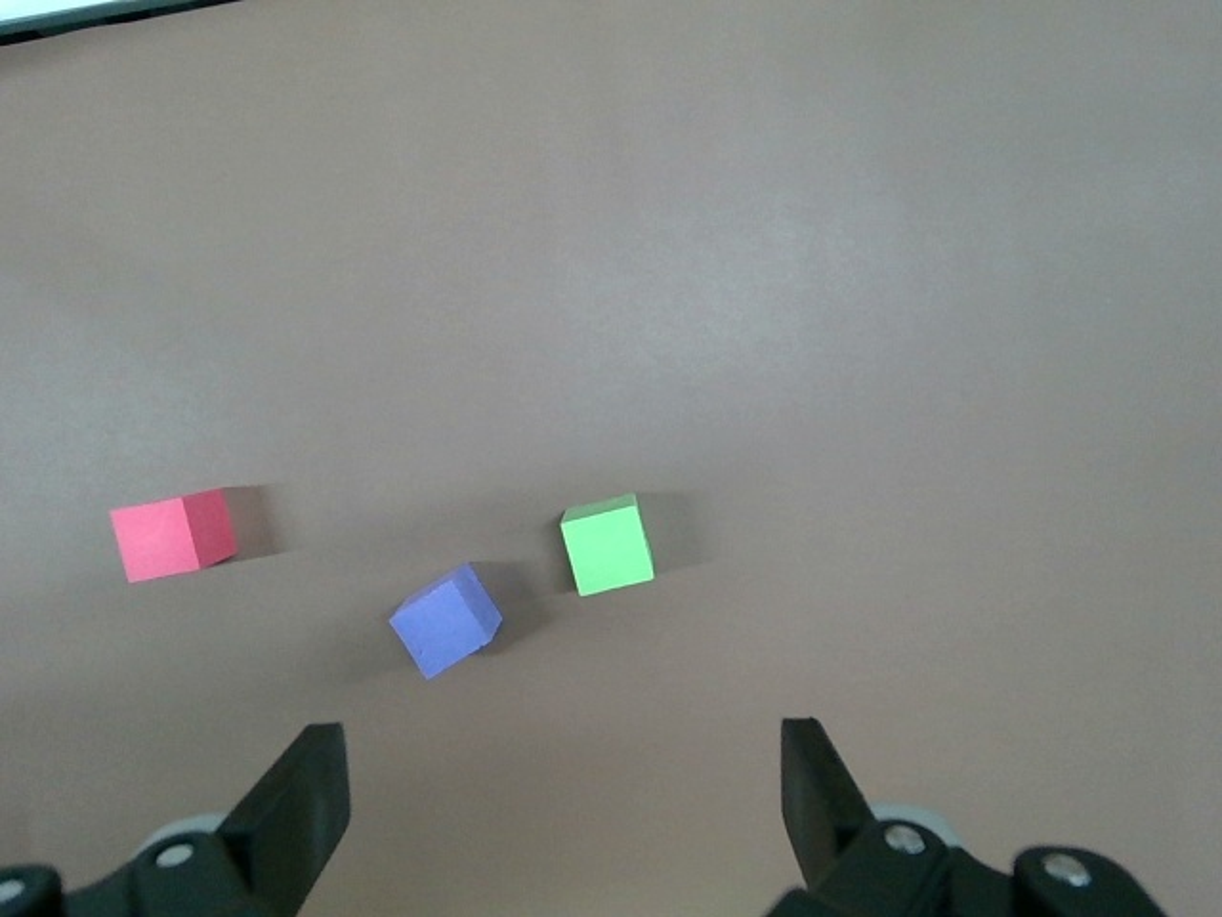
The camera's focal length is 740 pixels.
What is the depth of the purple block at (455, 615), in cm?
57.5
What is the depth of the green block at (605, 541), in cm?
57.7
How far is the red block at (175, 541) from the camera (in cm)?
58.6
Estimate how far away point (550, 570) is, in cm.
63.3
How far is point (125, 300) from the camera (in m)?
0.614
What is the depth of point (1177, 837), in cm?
65.0
